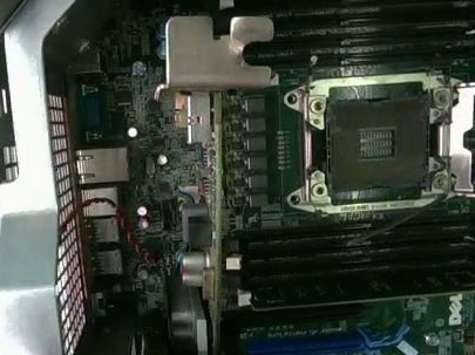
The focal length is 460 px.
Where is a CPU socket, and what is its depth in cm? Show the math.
Position in the image: (375, 154)
Opposite edges: (303, 145), (447, 140)
Apparent span = sqrt((447 - 303)^2 + (145 - 140)^2) = 144 px
Actual span: about 8.0 cm
Distance = focal length * actual span / apparent span = 460 * 8.0 / 144 = 25.6 cm
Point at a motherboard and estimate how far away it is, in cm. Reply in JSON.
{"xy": [368, 185], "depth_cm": 26.0}
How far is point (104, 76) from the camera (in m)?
0.248
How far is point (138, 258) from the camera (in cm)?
26.3
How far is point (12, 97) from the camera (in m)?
0.118
